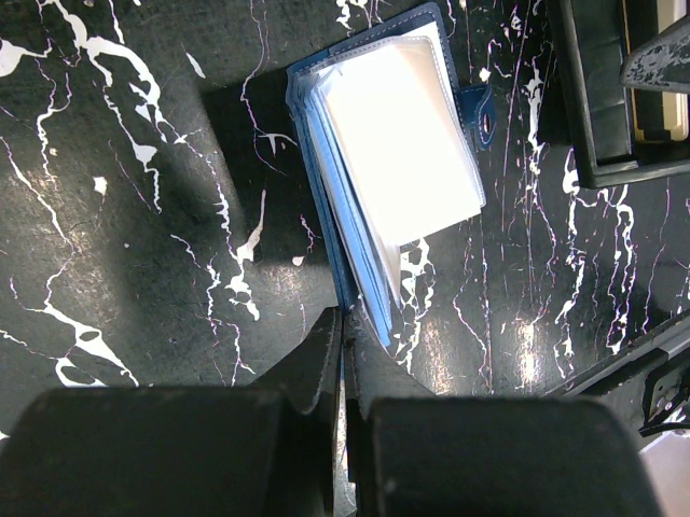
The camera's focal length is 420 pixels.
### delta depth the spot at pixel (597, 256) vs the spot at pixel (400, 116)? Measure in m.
0.135 m

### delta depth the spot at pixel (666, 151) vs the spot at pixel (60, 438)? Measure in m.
0.185 m

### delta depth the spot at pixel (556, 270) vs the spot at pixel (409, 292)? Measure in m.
0.051 m

